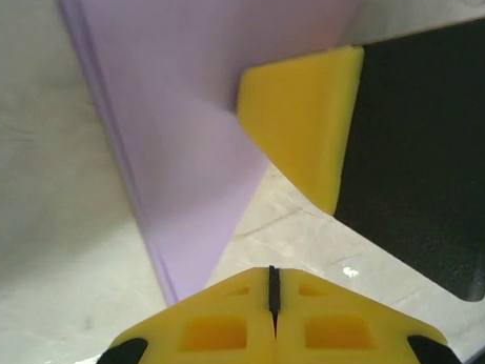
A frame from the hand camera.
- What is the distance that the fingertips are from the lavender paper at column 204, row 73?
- 5.5 cm.
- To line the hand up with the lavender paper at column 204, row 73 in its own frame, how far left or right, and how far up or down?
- 1.8 cm left, 4.1 cm up.
